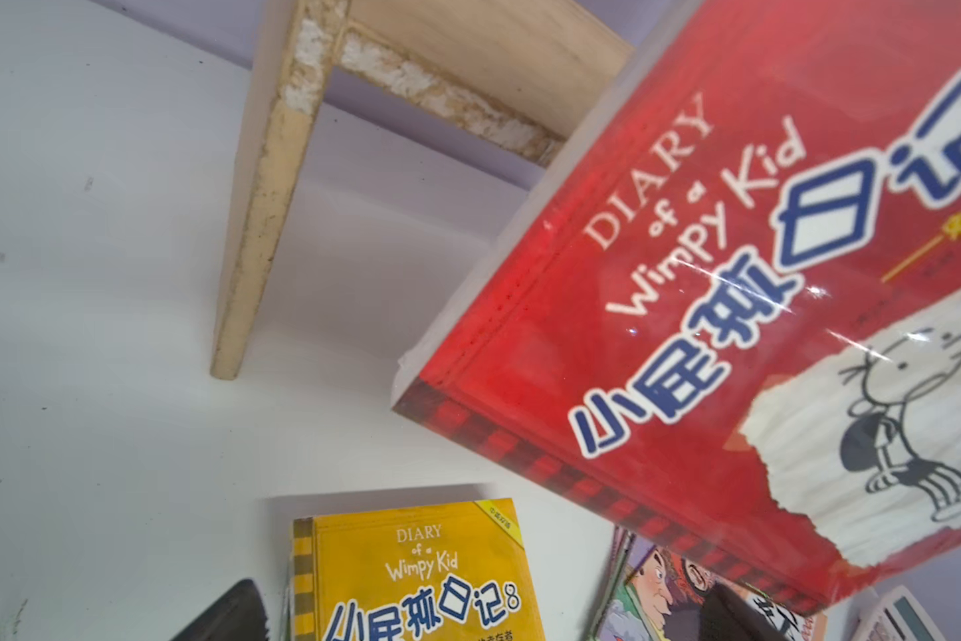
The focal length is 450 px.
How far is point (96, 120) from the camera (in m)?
0.325
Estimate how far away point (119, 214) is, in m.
0.298
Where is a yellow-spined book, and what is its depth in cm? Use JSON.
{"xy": [419, 640], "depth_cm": 23.9}
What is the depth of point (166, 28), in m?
0.413
